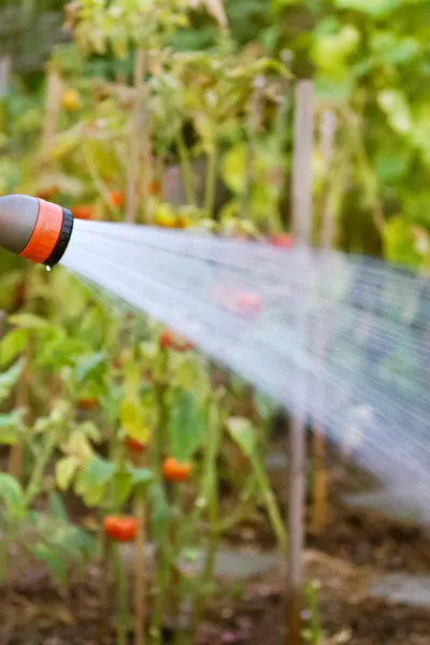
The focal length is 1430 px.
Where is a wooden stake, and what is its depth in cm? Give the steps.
Position in the image: (321, 341)
Endpoints: (318, 534), (328, 112)
Apparent size = √((328 − 318)² + (534 − 112)²) = 422 px
Physical size ≈ 83.1 cm
Depth = focal length × physical size ÷ apparent size = 1430 × 83.1 ÷ 422 = 281.6 cm
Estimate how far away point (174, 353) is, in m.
1.919
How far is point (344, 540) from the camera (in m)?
2.755
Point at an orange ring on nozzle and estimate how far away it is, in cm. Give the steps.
Position in the image: (44, 232)
Endpoints: (34, 261), (54, 204)
Apparent size = √((54 − 34)² + (261 − 204)²) = 60 px
Physical size ≈ 5.6 cm
Depth = focal length × physical size ÷ apparent size = 1430 × 5.6 ÷ 60 = 133.5 cm
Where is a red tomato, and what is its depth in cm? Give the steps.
Position in the image: (239, 301)
Endpoints: (214, 295), (261, 306)
Apparent size = √((261 − 214)² + (306 − 295)²) = 48 px
Physical size ≈ 7.1 cm
Depth = focal length × physical size ÷ apparent size = 1430 × 7.1 ÷ 48 = 211.5 cm
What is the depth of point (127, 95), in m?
1.925
